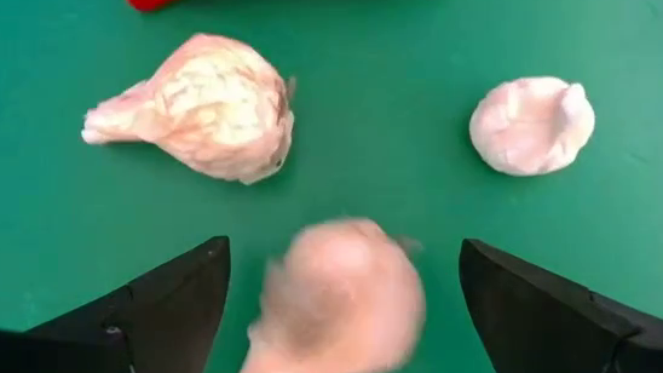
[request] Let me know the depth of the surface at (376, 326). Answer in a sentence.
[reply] From where the picture was taken, the surface at (376, 326) is about 0.104 meters away.
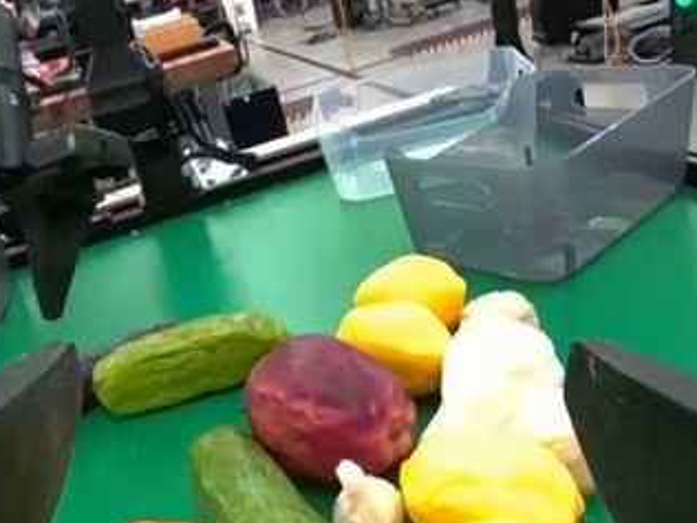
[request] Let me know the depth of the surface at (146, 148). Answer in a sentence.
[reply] From where the picture was taken, the surface at (146, 148) is about 0.730 meters away.
